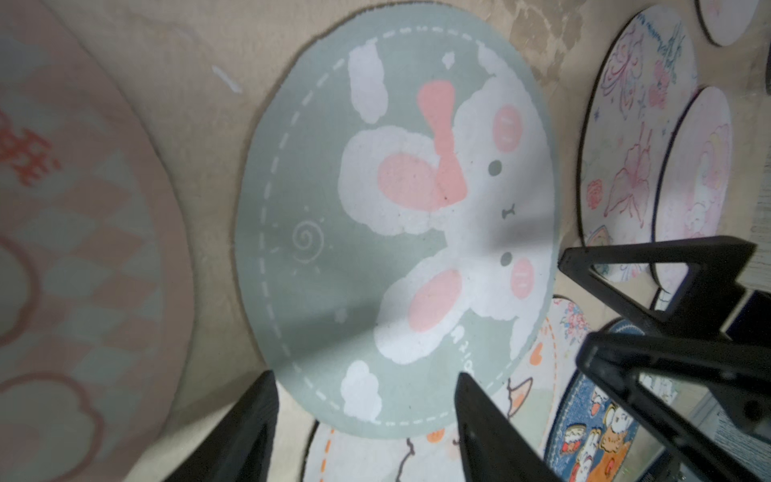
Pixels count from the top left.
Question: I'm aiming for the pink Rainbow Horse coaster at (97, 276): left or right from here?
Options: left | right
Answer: left

